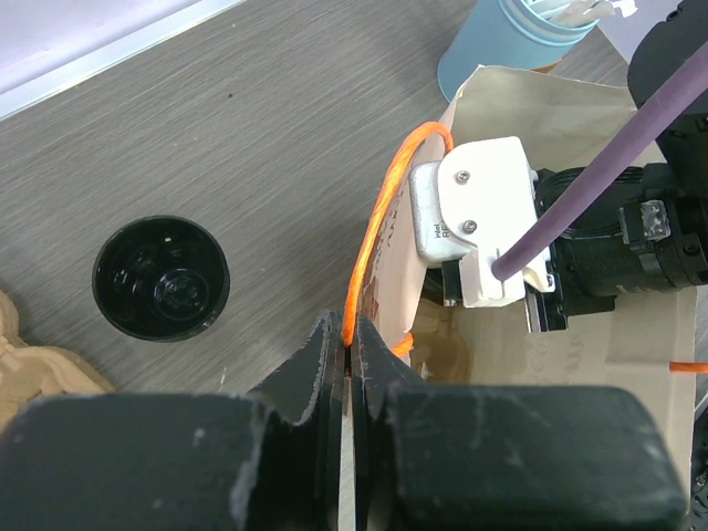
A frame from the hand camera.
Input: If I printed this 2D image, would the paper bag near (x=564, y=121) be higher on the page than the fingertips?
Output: Yes.
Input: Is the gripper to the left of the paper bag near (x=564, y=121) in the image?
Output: Yes.
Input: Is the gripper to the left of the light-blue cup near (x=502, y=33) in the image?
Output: Yes.
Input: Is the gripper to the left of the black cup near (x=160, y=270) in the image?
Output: No.
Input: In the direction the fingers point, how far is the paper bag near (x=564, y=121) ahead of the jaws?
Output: Only counting the approach direction, the paper bag near (x=564, y=121) is forward of the fingertip plane by 14.7 cm.
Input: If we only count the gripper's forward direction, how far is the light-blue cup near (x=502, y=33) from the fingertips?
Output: The along-axis distance from the fingertips to the light-blue cup near (x=502, y=33) works out to 35.4 cm.
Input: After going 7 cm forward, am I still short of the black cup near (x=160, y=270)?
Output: Yes.
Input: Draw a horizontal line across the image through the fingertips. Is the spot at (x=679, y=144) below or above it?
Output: The spot at (x=679, y=144) appears above the fingertips in the image.
